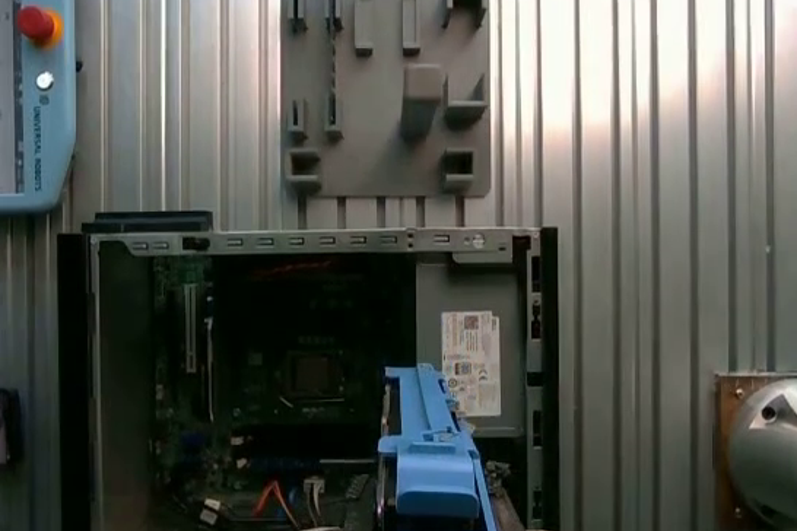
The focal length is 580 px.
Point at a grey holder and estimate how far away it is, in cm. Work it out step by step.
Location: (386, 117)
Opposite edges: (282, 86), (488, 86)
Span in pixels = 488 - 282 = 206 px
Actual span ≈ 20.4 cm
Distance = focal length × actual span / span in pixels = 580 × 20.4 / 206 = 57.4 cm
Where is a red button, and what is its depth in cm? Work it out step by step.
Location: (35, 24)
Opposite edges: (18, 24), (54, 24)
Span in pixels = 54 - 18 = 36 px
Actual span ≈ 3.1 cm
Distance = focal length × actual span / span in pixels = 580 × 3.1 / 36 = 49.9 cm
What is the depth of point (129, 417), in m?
0.492
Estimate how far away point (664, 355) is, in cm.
58.5
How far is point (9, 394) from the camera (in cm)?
56.9
